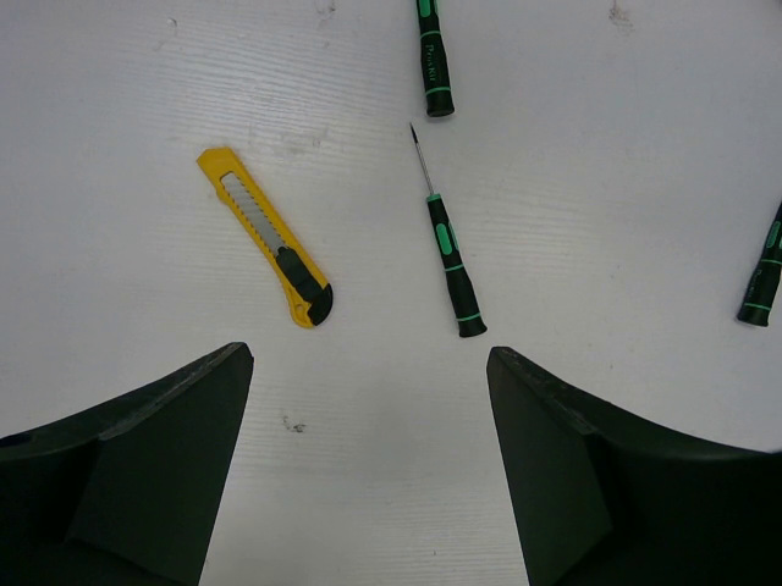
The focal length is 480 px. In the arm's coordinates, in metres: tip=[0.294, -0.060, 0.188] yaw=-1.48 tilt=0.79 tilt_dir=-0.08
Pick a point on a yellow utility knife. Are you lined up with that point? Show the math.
Yellow utility knife: pixel (306, 286)
Where the gripper would land if it went straight down: (336, 300)
Offset right in the picture ≈ -0.019 m
Offset up in the picture ≈ 0.010 m
Picture right, in the arm's axes = (cos(yaw), sin(yaw)) = (cos(-1.48), sin(-1.48)) = (0.091, -0.996)
Picture up, in the arm's axes = (-sin(yaw), cos(yaw)) = (0.996, 0.091)
Move = offset right · picture right + offset up · picture up = -0.019 · (0.091, -0.996) + 0.010 · (0.996, 0.091) = (0.008, 0.020) m
New position = tip + move = (0.294, -0.060) + (0.008, 0.020) = (0.302, -0.040) m
Distance to move = √(0.008² + 0.020²) = 0.022 m
Lined up (within 0.02 m)? 0.022 ≥ 0.02, so no
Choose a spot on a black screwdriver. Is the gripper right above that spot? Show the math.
Black screwdriver: pixel (759, 299)
Where the gripper would land if it went straight down: (336, 300)
Offset right in the picture ≈ 0.310 m
Offset up in the picture ≈ -0.002 m
Picture right, in the arm's axes = (cos(yaw), sin(yaw)) = (cos(-1.48), sin(-1.48)) = (0.091, -0.996)
Picture up, in the arm's axes = (-sin(yaw), cos(yaw)) = (0.996, 0.091)
Move = offset right · picture right + offset up · picture up = 0.310 · (0.091, -0.996) + (-0.002) · (0.996, 0.091) = (0.026, -0.309) m
New position = tip + move = (0.294, -0.060) + (0.026, -0.309) = (0.320, -0.369) m
Distance to move = √(0.026² + (-0.309)²) = 0.310 m
Lined up (within 0.02 m)? 0.310 ≥ 0.02, so no
